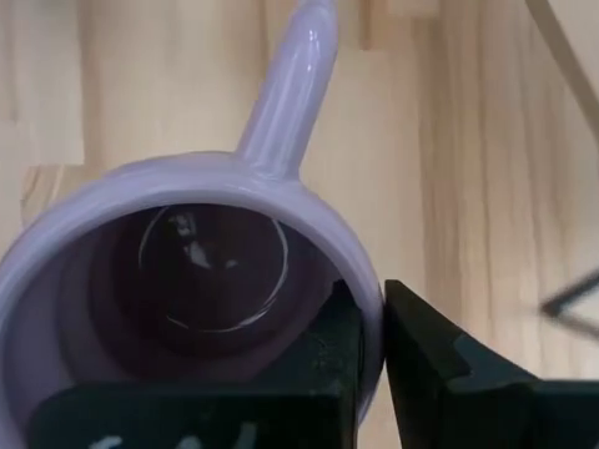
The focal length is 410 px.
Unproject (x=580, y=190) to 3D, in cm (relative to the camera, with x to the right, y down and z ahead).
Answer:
(22.0, -2.7, 29.6)

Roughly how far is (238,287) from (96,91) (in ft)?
0.833

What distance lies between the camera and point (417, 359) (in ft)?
0.231

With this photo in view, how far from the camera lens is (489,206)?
0.299 meters

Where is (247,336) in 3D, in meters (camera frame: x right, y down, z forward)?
(-0.017, 0.038, 0.137)

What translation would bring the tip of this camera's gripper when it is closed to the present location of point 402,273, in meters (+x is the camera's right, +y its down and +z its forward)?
(0.059, 0.018, 0.194)

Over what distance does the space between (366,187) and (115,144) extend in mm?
191

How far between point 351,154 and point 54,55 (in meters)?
0.236

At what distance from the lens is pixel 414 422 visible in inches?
2.89

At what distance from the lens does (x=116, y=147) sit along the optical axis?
12.41 inches

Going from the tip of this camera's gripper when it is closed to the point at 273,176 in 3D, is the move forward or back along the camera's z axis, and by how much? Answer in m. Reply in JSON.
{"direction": "back", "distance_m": 0.017}

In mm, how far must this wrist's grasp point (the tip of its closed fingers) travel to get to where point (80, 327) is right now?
81

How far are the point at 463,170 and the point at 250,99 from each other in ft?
0.564

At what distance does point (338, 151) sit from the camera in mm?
306

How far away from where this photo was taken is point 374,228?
0.303 m

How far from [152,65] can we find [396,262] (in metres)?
0.237

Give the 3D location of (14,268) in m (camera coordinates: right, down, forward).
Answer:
(-0.055, 0.009, 0.083)

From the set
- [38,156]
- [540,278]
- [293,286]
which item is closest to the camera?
[293,286]

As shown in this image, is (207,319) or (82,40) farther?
(82,40)

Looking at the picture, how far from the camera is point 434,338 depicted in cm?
7.0

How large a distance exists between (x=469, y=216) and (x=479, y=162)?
0.139 feet

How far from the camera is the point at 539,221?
29.7 centimetres

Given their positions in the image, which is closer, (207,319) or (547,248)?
(207,319)

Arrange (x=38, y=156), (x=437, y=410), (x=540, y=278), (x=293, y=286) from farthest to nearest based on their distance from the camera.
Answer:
(x=38, y=156), (x=540, y=278), (x=293, y=286), (x=437, y=410)

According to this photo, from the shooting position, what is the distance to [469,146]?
0.301m

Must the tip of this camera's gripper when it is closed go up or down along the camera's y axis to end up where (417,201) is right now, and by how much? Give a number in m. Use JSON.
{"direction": "up", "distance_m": 0.037}

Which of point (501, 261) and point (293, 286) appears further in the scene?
point (501, 261)
